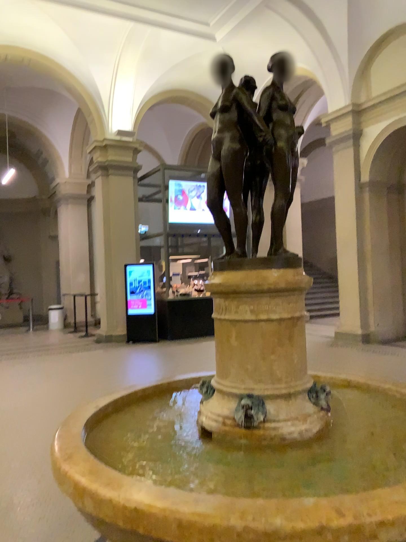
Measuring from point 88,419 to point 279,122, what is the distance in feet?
5.76

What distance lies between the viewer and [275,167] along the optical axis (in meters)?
2.11

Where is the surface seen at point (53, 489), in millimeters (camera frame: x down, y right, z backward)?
(1613, -1076, -3240)

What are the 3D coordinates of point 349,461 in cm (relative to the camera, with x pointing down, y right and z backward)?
(84, 63, -193)

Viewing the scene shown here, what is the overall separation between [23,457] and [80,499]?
2.61 meters

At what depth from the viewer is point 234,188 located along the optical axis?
6.85 feet

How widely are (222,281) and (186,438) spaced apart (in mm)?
787

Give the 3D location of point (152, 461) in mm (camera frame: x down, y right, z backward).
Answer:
(873, -222, -2000)

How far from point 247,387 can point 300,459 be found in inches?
14.8

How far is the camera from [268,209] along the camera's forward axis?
214 centimetres

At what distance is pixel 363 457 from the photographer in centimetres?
194

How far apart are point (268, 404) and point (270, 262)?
63 centimetres

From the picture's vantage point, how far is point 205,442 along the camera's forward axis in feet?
6.91

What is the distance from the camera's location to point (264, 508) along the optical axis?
4.43 feet

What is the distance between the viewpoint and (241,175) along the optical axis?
2076mm

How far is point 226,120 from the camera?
2.19 m

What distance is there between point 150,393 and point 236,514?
61.3 inches

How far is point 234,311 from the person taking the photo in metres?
2.06
